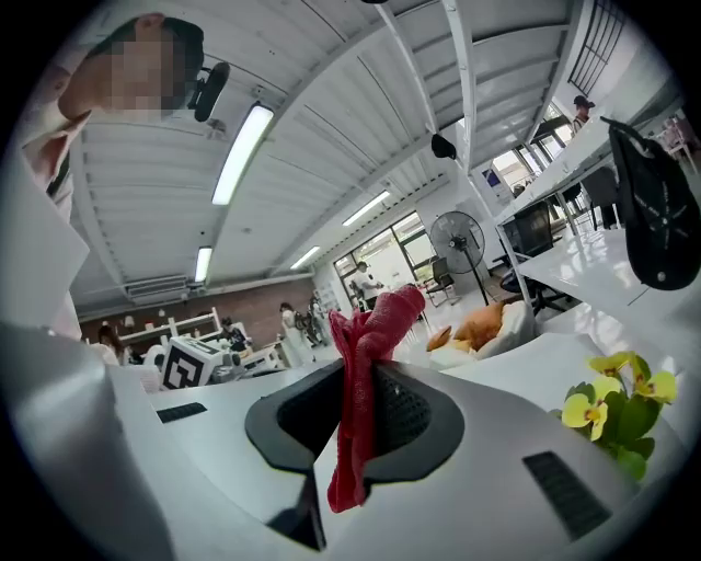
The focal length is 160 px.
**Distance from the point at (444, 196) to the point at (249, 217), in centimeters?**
Roughly 393 cm in a straight line.

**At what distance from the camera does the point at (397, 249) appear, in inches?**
160 in, roughly.

